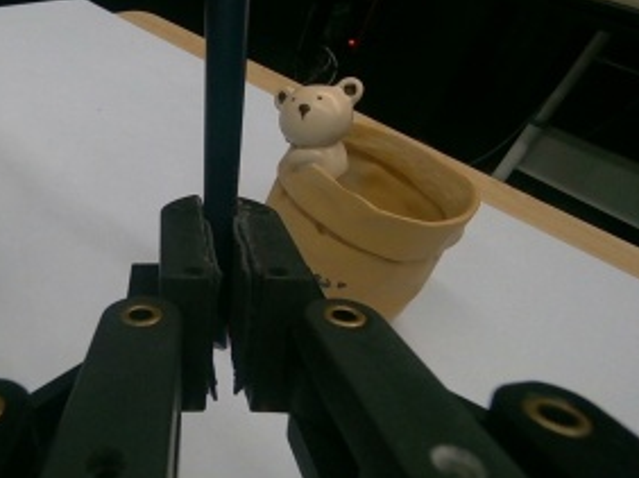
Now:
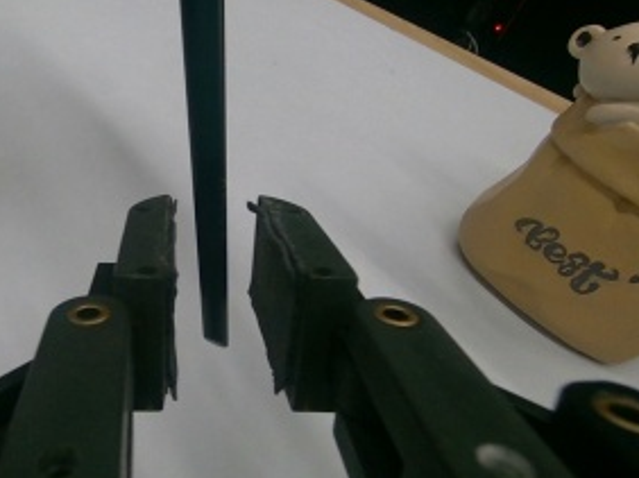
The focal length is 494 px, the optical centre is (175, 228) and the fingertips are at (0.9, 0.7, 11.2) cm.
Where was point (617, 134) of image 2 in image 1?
[308, 173]
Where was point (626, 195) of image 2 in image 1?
[320, 221]
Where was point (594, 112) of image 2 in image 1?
[293, 156]
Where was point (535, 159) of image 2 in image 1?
[272, 193]
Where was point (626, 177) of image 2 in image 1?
[318, 207]
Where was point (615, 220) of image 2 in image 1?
[320, 240]
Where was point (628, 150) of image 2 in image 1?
[316, 186]
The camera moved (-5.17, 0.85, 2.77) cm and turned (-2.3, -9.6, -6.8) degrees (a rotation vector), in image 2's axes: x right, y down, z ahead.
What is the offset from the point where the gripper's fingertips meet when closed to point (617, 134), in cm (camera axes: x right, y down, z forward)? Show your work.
Match in image 1: (308, 173)
Lens distortion: small
Corrected for the turn = (308, 173) rotated by (2.3, 9.6, 6.8) degrees = (410, 171)
Shift in x = 410 − 617 = -207 px
Pixels from centre = 410 − 175 = 235 px
Depth = (focal length × move right − pixels from centre × move ahead) / shift = (494 × (-5.17) − 235 × 2.77) / (-207) = (-2553.98 − 650.95) / (-207) = -3204.93 / (-207) = 15.5 cm
Right of the camera = (x − centre x) × depth / focal length = (617 − 175) × 15.5 / 494 = 13.9 cm
Down from the camera = (y − centre y) × depth / focal length = (134 − 228) × 15.5 / 494 = -2.9 cm
From the fingertips = (right, down, depth) − fingertips = (13.9, -2.9, 15.5) − (0.9, 0.7, 11.2) = (13.0, -3.6, 4.3) cm
If I closed now, would that point be between the fingertips? no
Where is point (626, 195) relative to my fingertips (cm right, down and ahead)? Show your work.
Match in image 1: (320, 221)
Lens distortion: small
Corrected for the turn = (320, 221) rotated by (2.3, 9.6, 6.8) degrees = (416, 224)
Shift in x = 416 − 626 = -210 px
Pixels from centre = 416 − 175 = 241 px
Depth = (focal length × move right − pixels from centre × move ahead) / shift = (494 × (-5.17) − 241 × 2.77) / (-210) = (-2553.98 − 667.57) / (-210) = -3221.55 / (-210) = 15.3 cm
Right of the camera = (x − centre x) × depth / focal length = (626 − 175) × 15.3 / 494 = 14.0 cm
Down from the camera = (y − centre y) × depth / focal length = (195 − 228) × 15.3 / 494 = -1.0 cm
From the fingertips = (right, down, depth) − fingertips = (14.0, -1.0, 15.3) − (0.9, 0.7, 11.2) = (13.1, -1.7, 4.1) cm
If I closed now, would that point be between the fingertips? no
